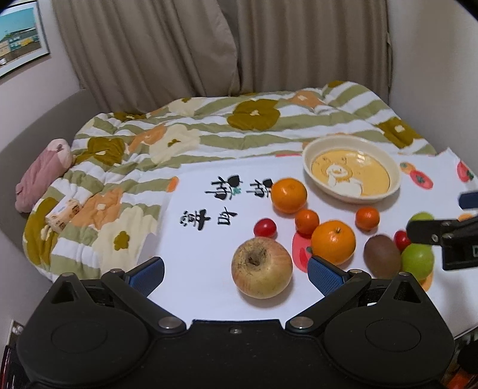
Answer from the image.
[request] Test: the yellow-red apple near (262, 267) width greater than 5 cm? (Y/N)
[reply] Y
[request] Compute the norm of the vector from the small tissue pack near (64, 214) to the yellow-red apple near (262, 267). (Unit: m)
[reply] Close to 0.808 m.
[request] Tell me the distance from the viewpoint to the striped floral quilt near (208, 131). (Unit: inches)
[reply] 38.3 in from the camera.
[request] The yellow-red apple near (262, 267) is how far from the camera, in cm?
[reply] Estimated at 23.4 cm.
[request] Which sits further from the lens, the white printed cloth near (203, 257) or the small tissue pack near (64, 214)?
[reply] the small tissue pack
